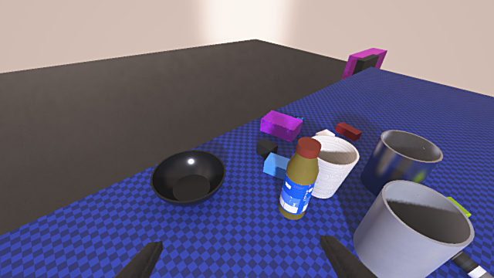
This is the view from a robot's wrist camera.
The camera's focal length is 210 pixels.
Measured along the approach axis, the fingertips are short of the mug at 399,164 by 213 millimeters.
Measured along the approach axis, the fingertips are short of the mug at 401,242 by 100 millimeters.
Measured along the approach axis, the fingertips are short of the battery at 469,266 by 128 millimeters.
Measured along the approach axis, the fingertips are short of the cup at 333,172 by 203 millimeters.
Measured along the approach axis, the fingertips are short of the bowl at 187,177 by 274 millimeters.
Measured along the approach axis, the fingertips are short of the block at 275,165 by 278 millimeters.
